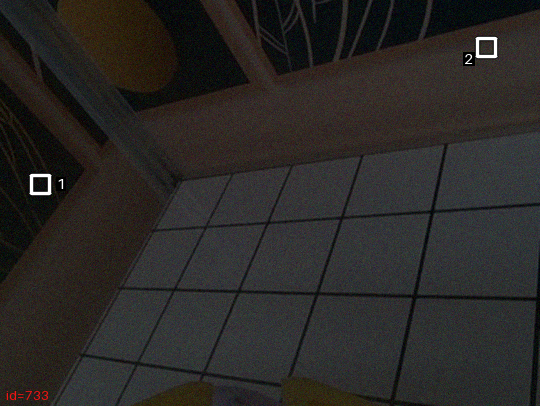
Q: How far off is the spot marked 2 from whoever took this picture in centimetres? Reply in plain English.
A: The camera's distance to the spot marked 2 comes out to 54.8 centimetres.
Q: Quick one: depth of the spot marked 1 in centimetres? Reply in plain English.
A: The spot marked 1 appears at a camera distance of 71.0 centimetres.
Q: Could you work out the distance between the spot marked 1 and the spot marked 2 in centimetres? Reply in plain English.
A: Between the spot marked 1 and the spot marked 2, the distance is 56.2 centimetres.
